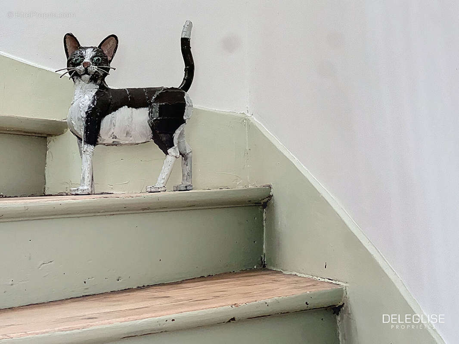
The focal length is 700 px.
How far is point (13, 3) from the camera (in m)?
1.568
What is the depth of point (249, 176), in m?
1.583
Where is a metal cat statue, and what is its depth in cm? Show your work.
Location: (126, 111)
Edges: (64, 48), (191, 183)
Span in the image = √((191 − 64)² + (183 − 48)²) = 185 px
Real span ≈ 37.0 cm
Distance from the camera = focal length × real span ÷ span in the image = 700 × 37.0 ÷ 185 = 140.0 cm
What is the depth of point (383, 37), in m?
1.200
